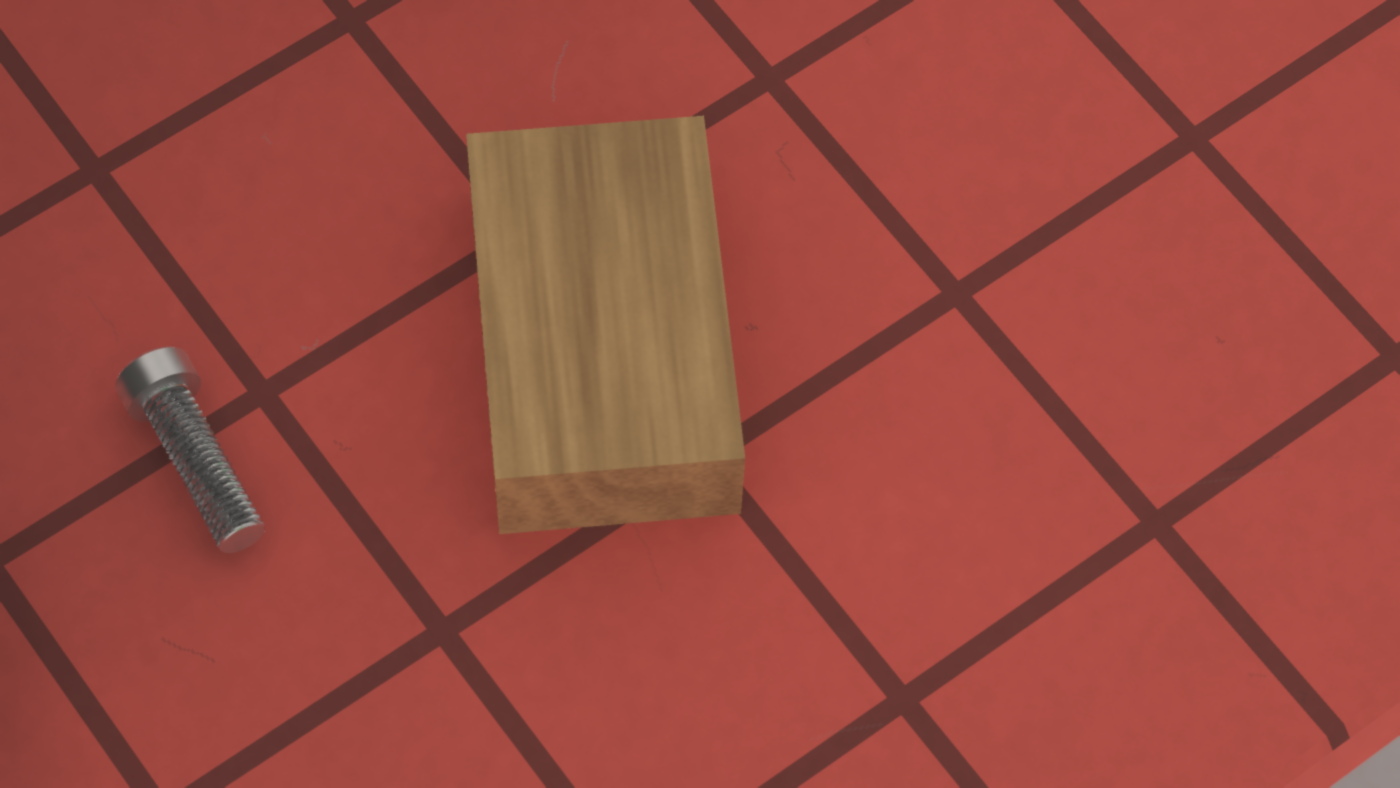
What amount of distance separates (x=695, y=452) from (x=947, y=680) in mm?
52

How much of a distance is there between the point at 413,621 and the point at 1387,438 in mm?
157

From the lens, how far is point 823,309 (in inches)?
20.98

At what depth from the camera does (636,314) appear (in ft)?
1.670

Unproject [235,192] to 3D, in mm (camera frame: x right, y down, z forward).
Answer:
(-76, -33, 540)

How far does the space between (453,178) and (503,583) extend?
2.87 inches

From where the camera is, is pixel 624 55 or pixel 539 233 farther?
pixel 624 55

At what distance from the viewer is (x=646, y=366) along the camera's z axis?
0.505m

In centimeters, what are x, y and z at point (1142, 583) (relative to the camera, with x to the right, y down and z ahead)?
(6.9, 2.9, 51.3)

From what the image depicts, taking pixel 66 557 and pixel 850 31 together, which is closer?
pixel 66 557

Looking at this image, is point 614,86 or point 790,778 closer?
point 790,778

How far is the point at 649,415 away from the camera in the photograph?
50.1cm

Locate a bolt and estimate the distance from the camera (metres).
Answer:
[190,442], 0.509 metres

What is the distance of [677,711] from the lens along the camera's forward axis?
0.501 meters

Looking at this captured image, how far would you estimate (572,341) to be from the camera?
50.7 cm

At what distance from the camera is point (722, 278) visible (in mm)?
512

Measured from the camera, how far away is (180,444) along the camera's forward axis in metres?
0.510

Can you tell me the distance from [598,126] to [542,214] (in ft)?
0.060
